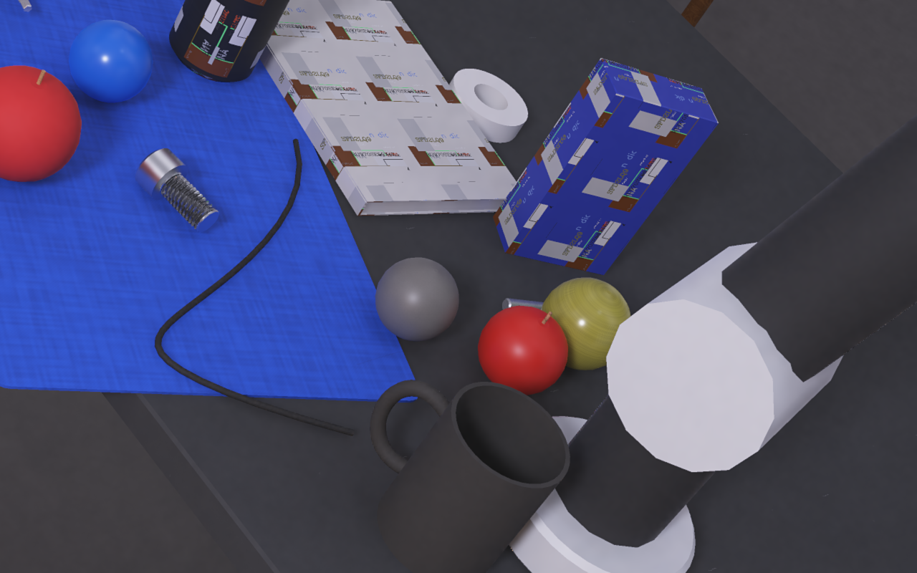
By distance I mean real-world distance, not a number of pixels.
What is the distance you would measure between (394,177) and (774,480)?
0.36 meters

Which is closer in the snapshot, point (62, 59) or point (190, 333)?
point (190, 333)

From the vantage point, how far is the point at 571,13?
161.8 centimetres

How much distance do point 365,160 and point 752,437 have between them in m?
0.42

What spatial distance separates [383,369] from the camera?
1111mm

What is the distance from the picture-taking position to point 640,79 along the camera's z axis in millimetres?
1213

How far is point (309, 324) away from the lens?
3.631 ft

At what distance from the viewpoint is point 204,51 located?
4.019 ft

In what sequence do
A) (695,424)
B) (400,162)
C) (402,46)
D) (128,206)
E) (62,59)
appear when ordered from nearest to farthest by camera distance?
1. (695,424)
2. (128,206)
3. (62,59)
4. (400,162)
5. (402,46)

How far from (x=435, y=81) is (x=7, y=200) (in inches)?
17.00

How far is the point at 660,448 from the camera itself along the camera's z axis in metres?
0.97

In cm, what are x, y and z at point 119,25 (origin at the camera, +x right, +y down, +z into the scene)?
(-23.1, -17.8, 114.1)

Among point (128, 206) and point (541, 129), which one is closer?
point (128, 206)

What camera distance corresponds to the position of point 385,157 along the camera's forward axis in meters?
1.26

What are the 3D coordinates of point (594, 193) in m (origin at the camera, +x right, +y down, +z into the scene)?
(0.101, -0.070, 1.251)

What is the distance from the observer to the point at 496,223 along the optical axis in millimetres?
1297

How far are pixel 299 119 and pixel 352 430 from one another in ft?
1.01

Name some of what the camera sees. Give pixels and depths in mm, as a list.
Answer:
- book [382, 111]: 1302 mm
- box [604, 167]: 1234 mm
